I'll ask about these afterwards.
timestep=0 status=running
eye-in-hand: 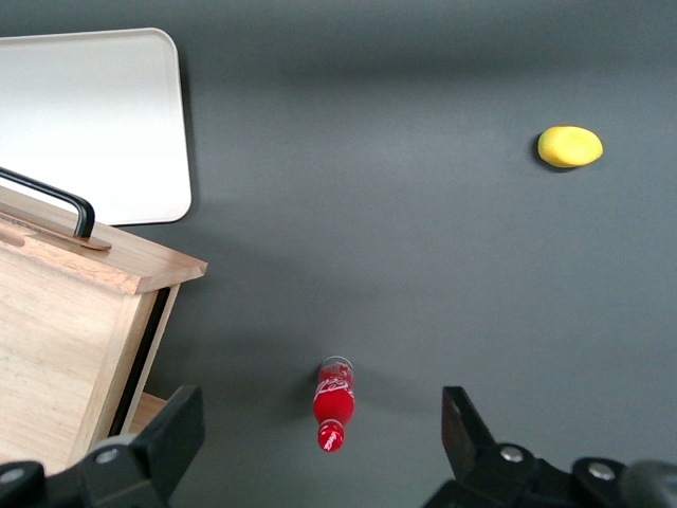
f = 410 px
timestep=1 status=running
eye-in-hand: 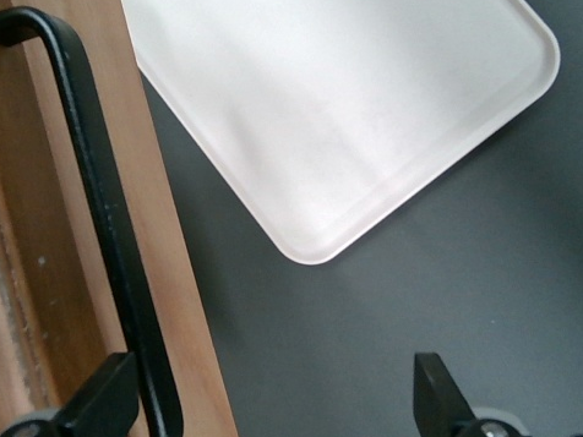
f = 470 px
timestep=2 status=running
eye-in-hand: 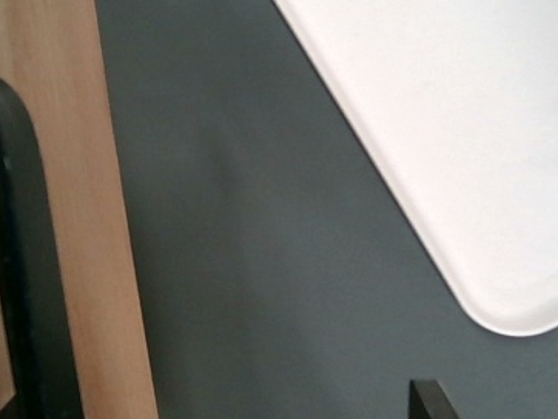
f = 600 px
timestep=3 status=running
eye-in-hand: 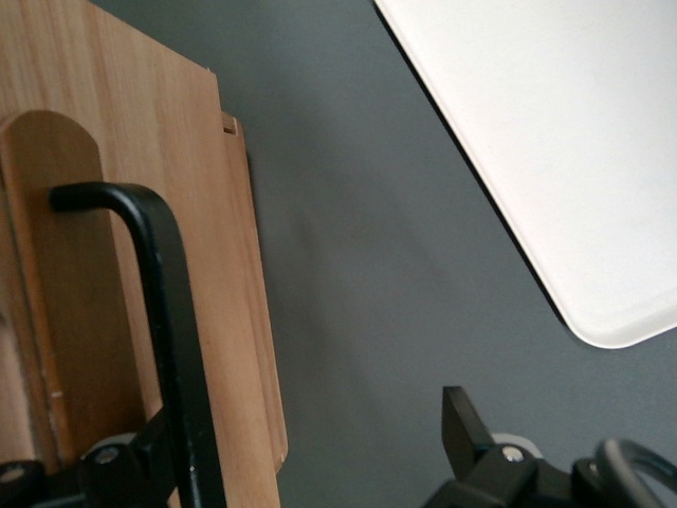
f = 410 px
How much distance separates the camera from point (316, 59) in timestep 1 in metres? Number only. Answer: 0.390
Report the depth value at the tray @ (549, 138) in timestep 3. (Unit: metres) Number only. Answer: 0.325
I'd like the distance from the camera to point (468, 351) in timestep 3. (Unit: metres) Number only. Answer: 0.364
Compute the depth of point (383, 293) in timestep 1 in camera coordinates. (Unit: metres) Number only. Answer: 0.403
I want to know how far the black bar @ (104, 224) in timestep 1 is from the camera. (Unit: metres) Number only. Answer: 0.152
